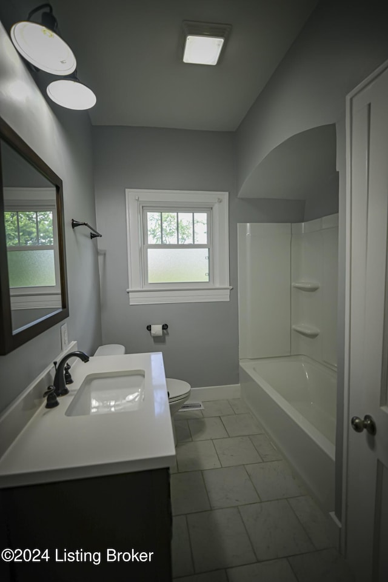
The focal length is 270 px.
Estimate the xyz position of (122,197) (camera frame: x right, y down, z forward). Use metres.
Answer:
(-0.68, -0.89, 2.58)

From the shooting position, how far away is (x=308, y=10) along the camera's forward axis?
55.7 inches

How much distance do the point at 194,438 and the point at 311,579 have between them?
45.3 inches

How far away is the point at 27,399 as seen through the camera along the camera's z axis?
1013 millimetres

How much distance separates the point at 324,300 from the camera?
8.51ft

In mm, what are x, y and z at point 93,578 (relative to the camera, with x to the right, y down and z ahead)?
(-297, 850, 802)

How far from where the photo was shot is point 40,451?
2.75 feet

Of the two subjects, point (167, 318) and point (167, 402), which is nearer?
point (167, 402)

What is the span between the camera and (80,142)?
6.62 feet

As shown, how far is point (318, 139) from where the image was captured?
1701mm

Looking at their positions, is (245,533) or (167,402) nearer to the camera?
(167,402)

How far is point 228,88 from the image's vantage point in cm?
204

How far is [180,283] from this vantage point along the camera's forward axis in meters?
2.77

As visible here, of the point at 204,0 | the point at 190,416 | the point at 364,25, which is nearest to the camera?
the point at 364,25

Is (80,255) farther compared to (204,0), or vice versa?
(80,255)

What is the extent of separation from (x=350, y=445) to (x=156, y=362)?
104 cm

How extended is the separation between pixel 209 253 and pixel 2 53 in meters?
2.11

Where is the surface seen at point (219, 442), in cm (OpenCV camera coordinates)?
(21, 123, 218)

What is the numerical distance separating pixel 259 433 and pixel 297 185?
2.27 m

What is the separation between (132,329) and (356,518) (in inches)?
82.4

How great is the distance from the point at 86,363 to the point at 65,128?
1.44m

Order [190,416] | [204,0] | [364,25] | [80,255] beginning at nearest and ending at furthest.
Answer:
[364,25] → [204,0] → [80,255] → [190,416]

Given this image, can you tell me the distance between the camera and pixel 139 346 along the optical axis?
2707 millimetres
